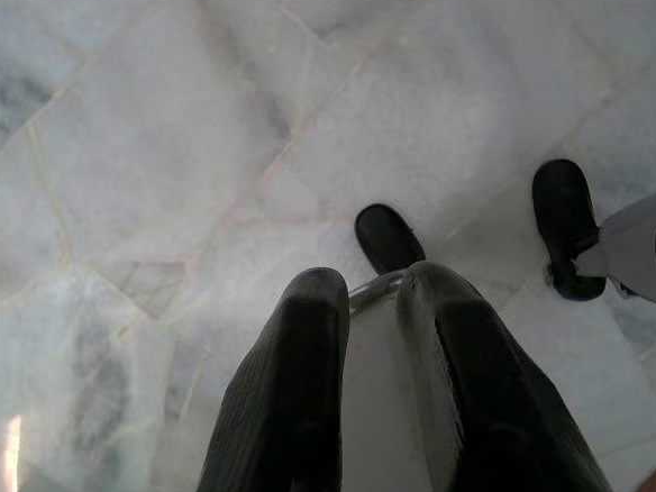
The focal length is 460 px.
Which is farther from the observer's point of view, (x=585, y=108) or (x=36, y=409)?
(x=36, y=409)

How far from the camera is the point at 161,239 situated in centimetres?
66.1

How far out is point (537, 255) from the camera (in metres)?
0.622

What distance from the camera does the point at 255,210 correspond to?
2.115ft

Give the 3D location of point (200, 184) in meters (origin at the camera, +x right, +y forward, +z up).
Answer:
(-0.179, 0.645, 0.086)

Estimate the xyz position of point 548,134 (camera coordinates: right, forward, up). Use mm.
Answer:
(296, 603, 150)

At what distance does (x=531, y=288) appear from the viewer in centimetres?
62.7

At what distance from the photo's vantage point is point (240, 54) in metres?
0.615

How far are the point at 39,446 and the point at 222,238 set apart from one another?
453 millimetres

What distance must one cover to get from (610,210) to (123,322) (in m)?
0.713

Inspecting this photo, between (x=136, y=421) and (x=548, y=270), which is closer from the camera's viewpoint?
(x=548, y=270)

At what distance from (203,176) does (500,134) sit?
410 mm

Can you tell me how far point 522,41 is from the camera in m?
0.588

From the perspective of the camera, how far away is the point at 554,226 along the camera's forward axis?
1.942 ft

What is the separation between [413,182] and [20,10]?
0.583 m

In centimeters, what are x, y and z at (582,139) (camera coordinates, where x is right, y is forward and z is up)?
(34.1, 60.1, 14.3)

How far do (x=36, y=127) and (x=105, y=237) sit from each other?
0.179 metres

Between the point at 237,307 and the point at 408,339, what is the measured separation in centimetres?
60.3

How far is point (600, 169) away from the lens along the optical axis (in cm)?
60.5

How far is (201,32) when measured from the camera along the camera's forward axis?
61.5 centimetres

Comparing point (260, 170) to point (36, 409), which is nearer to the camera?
point (260, 170)
